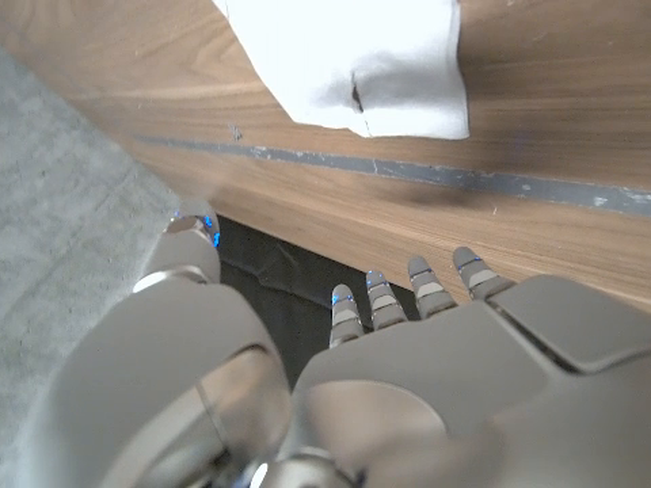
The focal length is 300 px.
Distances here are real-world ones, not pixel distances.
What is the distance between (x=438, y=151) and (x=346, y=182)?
0.118 meters

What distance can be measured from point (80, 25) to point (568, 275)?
53.4 cm

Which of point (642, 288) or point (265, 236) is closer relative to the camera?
point (642, 288)

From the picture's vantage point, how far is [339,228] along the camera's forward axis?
1.366ft

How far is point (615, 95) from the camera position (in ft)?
0.386

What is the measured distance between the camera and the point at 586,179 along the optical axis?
0.501 feet

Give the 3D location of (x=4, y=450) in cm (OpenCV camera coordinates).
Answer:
(-77.9, 46.5, 78.5)

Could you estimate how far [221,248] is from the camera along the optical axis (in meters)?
0.820

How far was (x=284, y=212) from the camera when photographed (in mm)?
499

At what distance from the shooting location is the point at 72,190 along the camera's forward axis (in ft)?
2.546

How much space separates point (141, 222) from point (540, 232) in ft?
3.162

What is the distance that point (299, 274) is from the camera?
2.023ft

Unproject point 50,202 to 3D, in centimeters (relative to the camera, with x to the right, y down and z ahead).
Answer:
(-63.6, -8.8, 75.3)

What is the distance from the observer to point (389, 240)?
35.3 centimetres

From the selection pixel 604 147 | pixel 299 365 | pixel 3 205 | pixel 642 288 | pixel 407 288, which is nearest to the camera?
pixel 604 147

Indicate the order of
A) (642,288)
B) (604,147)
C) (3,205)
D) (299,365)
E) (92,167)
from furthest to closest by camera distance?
1. (92,167)
2. (3,205)
3. (299,365)
4. (642,288)
5. (604,147)

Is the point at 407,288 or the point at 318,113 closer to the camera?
the point at 318,113

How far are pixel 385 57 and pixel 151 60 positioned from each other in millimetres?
283

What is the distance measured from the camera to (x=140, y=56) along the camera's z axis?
335 mm

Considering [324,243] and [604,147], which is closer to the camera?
[604,147]

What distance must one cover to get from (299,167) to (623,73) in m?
0.267

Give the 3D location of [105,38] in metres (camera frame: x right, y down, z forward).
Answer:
(-0.237, -0.204, 0.350)

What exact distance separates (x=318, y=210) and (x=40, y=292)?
2.552ft
